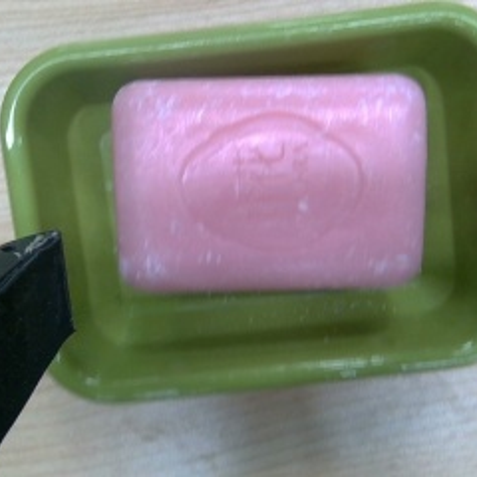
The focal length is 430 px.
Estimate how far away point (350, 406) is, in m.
0.15
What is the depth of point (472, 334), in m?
0.12
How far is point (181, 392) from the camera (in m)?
0.12
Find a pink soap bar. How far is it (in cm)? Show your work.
Pixel: (269, 165)
Edges: (116, 186), (424, 180)
Size in pixels = √((424 − 116)² + (186 − 180)²) = 308 px
Actual size ≈ 7.5 cm
Distance = focal length × actual size / size in pixels = 430 × 7.5 / 308 = 10.5 cm
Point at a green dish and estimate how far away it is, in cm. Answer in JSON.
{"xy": [158, 344], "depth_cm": 13.3}
